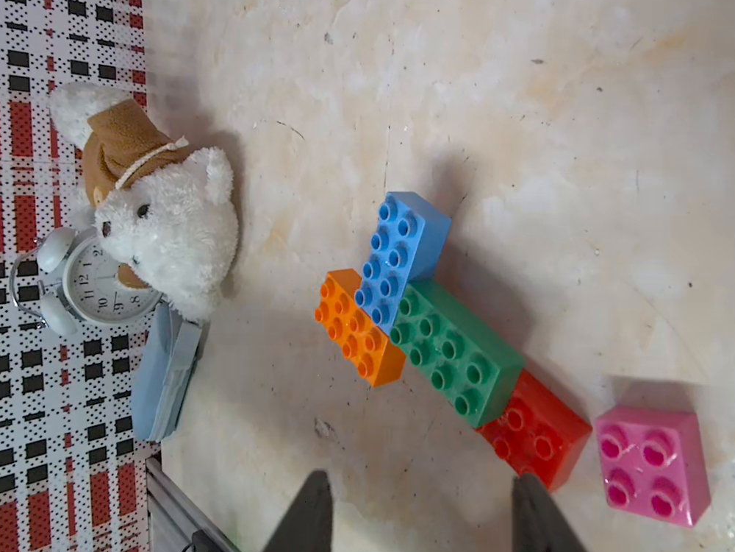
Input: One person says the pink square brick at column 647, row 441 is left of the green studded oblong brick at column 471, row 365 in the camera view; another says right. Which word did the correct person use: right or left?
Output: Right.
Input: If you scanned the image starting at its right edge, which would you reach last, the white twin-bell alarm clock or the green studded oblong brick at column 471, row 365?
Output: The white twin-bell alarm clock.
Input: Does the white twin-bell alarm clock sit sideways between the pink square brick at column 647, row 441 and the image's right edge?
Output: No.
